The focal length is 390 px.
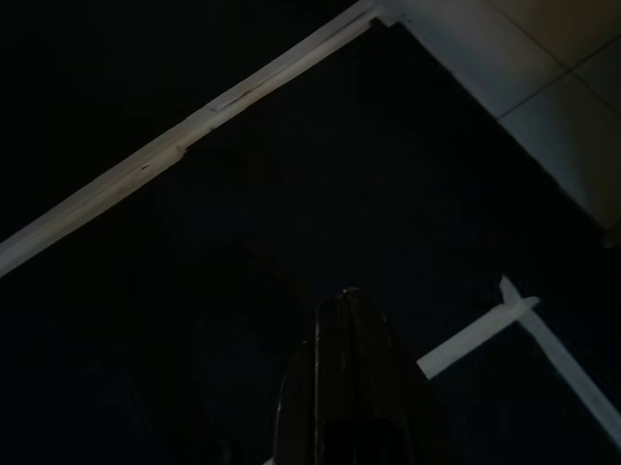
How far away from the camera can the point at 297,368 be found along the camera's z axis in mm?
82

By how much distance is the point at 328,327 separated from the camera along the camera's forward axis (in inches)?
3.49

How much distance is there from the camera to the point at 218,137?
53.5 cm

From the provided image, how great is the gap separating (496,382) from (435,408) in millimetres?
402

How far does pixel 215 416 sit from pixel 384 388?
0.432 m

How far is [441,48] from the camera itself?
0.536 meters

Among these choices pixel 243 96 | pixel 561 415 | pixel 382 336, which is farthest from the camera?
pixel 243 96

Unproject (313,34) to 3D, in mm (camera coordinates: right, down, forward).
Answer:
(5, -282, 569)

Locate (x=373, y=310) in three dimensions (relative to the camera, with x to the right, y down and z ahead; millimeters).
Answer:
(15, 20, 95)

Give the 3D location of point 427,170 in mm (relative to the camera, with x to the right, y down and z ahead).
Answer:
(143, -72, 484)

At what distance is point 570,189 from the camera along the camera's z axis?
46.1 cm

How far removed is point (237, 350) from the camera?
0.459 meters

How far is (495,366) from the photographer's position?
1.368ft

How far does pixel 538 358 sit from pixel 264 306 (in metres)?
0.303

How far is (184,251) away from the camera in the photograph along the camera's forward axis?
1.637 feet

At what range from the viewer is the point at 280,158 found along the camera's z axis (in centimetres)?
51.5

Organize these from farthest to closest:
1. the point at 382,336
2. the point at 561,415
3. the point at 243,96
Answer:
the point at 243,96
the point at 561,415
the point at 382,336

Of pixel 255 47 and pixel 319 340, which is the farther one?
pixel 255 47

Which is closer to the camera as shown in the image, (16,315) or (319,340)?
(319,340)

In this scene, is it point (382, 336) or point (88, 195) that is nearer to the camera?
point (382, 336)

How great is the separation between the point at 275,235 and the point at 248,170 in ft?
0.322

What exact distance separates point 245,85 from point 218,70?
0.051 m

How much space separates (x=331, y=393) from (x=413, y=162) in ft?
1.477
